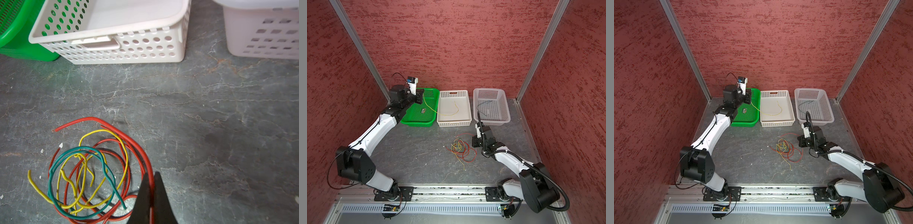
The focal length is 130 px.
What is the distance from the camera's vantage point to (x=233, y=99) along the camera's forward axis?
0.530 ft

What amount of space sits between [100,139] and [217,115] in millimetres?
180

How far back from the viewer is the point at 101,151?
0.648 ft

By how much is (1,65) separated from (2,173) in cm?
33.5

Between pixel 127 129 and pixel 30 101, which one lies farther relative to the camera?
pixel 30 101

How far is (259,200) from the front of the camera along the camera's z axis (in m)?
0.131

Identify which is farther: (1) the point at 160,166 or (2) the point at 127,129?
(2) the point at 127,129

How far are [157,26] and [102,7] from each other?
0.843 feet

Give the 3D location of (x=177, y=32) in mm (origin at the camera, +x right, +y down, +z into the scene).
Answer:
(31, -84, 140)

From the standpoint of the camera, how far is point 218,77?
0.174 metres

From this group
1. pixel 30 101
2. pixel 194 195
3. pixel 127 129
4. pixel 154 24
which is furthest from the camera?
pixel 30 101

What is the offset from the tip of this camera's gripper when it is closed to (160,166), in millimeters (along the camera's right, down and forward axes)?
(13, 19, 74)

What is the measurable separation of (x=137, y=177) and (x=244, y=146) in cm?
13.8

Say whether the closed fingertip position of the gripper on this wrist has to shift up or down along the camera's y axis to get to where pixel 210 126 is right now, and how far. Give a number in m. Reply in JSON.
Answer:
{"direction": "up", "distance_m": 0.031}

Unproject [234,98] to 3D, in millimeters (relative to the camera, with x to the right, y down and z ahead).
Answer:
(109, -16, 162)

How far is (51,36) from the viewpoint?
18.4 centimetres

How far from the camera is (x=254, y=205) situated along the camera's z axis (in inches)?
5.17

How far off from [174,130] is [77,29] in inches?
11.66

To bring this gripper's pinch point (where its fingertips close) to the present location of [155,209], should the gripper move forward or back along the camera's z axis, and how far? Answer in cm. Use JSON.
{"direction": "back", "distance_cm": 3.3}

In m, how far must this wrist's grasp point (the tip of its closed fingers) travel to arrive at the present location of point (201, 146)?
0.092

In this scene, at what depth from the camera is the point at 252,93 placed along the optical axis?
0.157 m

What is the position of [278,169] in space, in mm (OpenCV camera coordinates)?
(135, 56, 132)

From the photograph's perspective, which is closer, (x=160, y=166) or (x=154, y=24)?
(x=154, y=24)

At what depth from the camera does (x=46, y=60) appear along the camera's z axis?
297mm

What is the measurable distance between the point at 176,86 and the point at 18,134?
35.6cm

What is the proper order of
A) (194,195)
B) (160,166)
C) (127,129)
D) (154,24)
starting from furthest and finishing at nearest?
(127,129) > (160,166) > (194,195) > (154,24)

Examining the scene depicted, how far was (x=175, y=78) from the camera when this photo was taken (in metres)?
0.194
